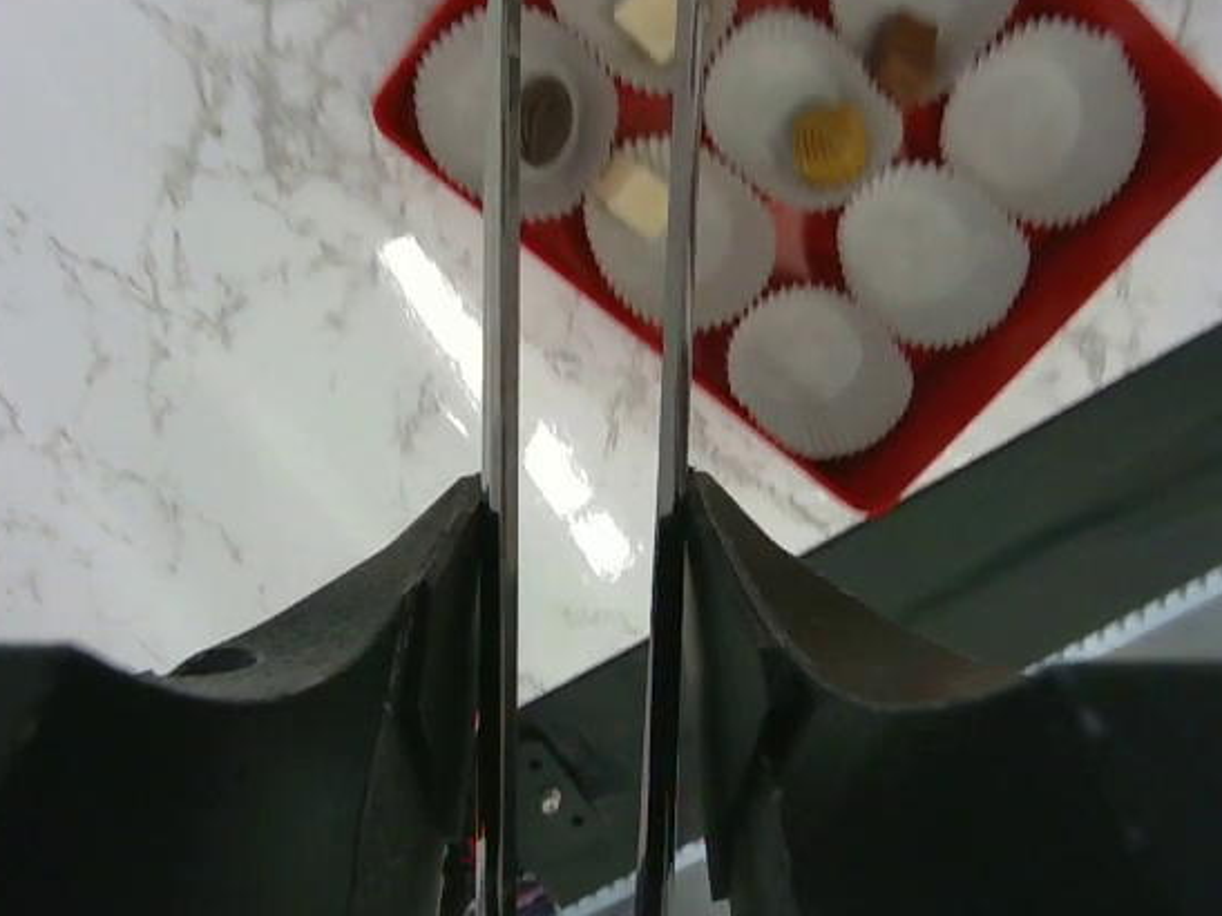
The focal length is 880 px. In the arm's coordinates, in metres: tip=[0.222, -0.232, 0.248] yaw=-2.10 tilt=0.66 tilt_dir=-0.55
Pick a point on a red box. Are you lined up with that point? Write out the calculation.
Red box: at (1191, 123)
Going straight down, the gripper lands at: (581, 305)
Offset right in the picture ≈ 0.227 m
Offset up in the picture ≈ 0.073 m
Picture right, in the arm's axes = (cos(yaw), sin(yaw)) = (cos(-2.10), sin(-2.10)) = (-0.505, -0.863)
Picture up, in the arm's axes = (-sin(yaw), cos(yaw)) = (0.863, -0.505)
Move = offset right * picture right + offset up * picture up = 0.227 * (-0.505, -0.863) + 0.073 * (0.863, -0.505) = (-0.052, -0.233) m
New position = tip + move = (0.222, -0.232) + (-0.052, -0.233) = (0.170, -0.465) m
Distance to move = sqrt((-0.052)^2 + (-0.233)^2) = 0.239 m
Lined up (within 0.02 m)? 0.239 >= 0.02, so no
